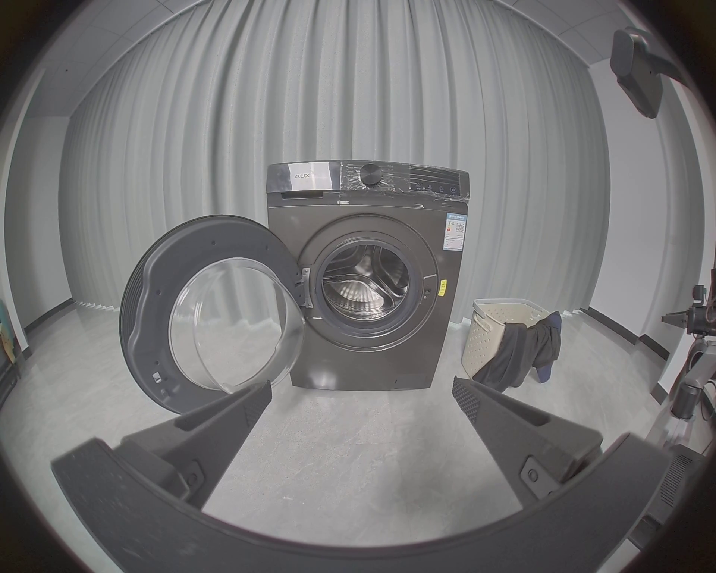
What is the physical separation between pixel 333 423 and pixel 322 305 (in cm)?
43.7

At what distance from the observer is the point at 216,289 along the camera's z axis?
1.091 meters

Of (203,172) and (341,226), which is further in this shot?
(203,172)

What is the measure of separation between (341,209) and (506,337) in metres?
0.704

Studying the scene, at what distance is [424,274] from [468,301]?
2.990 feet

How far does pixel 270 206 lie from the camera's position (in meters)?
0.506

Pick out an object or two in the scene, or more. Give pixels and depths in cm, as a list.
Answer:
- open door (212,313): 119.2 cm
- washing machine (366,276): 89.0 cm

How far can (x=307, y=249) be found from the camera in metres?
0.556

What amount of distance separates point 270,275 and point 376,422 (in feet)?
2.037

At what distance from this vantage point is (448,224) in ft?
1.698

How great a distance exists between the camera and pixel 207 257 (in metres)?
0.292

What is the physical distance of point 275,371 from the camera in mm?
438

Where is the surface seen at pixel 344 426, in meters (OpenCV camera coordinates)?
(-0.046, 0.504, 0.604)

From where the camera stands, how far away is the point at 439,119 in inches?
32.61

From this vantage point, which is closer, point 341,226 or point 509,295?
point 341,226

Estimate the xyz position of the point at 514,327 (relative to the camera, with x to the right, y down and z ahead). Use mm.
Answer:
(571, 150, 577)

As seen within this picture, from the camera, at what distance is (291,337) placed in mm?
477

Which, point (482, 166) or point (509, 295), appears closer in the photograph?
point (482, 166)
